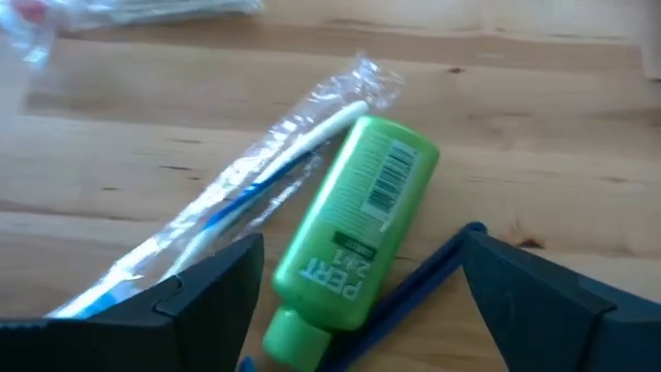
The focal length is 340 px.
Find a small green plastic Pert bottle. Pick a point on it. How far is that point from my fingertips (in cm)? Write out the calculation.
Where the fingertips would meet: at (370, 243), depth ≈ 10.9 cm
Small green plastic Pert bottle: at (334, 267), depth ≈ 12.0 cm
Forward = object depth − fingertip depth = 12.0 − 10.9 = 1.1 cm
Right of the fingertips ≈ -1.2 cm
Down from the fingertips ≈ 1.1 cm
Total distance = √(forward² + right² + down²) = √(1.1² + (-1.2)² + 1.1²) = 2.0 cm
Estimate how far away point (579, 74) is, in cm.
16.8
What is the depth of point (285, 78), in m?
0.165
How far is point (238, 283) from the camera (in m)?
0.082
